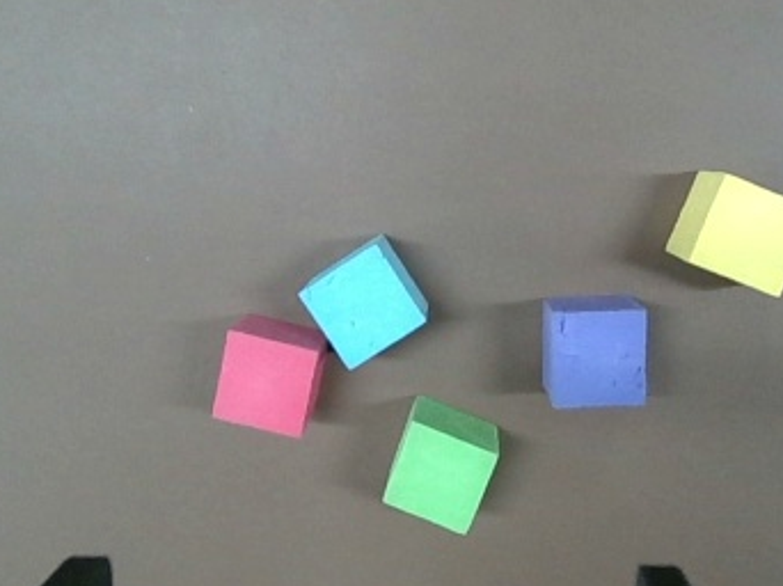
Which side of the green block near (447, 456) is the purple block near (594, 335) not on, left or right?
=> Left
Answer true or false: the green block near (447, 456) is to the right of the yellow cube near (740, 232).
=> False
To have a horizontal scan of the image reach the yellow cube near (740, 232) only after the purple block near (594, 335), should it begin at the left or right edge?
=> Left
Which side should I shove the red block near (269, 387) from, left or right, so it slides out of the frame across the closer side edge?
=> Right
